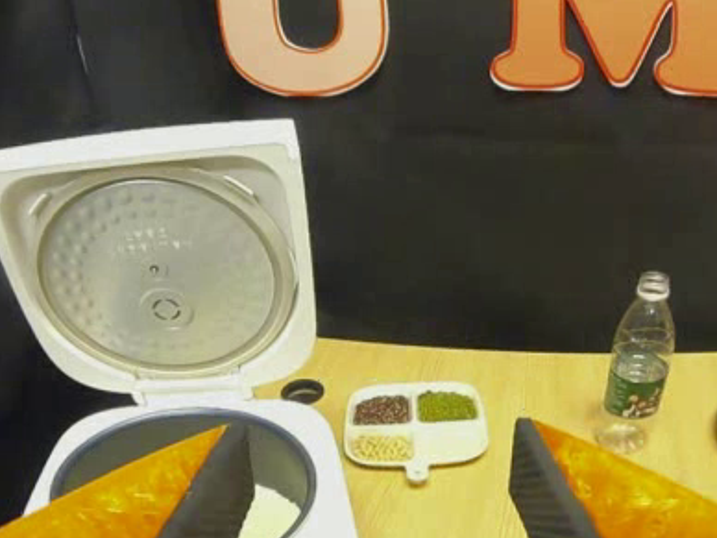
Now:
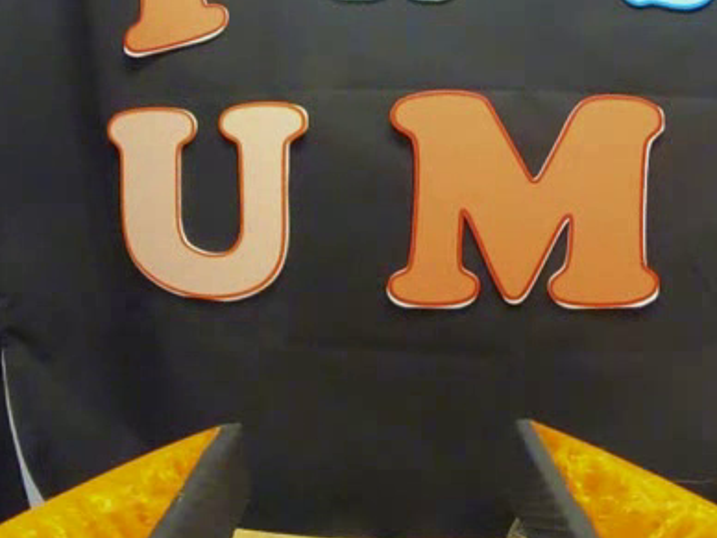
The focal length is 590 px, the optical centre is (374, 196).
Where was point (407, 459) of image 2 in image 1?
[516, 257]
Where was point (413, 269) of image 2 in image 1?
[516, 50]
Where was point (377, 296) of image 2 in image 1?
[482, 80]
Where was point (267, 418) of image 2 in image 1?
[375, 218]
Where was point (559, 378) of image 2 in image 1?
[670, 171]
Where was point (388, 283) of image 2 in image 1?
[492, 66]
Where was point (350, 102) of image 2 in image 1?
out of view
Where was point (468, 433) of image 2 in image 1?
[579, 228]
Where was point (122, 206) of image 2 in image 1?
[219, 14]
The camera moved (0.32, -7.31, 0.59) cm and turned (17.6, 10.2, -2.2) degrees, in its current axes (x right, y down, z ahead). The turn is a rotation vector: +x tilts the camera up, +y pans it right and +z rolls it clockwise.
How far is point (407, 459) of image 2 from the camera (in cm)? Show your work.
Match in image 1: (516, 257)
Lens distortion: too large to triangulate
Estimated depth ≈ 74.9 cm
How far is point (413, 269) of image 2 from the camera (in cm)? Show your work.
Match in image 1: (516, 50)
Lens distortion: too large to triangulate
Estimated depth ≈ 76.2 cm
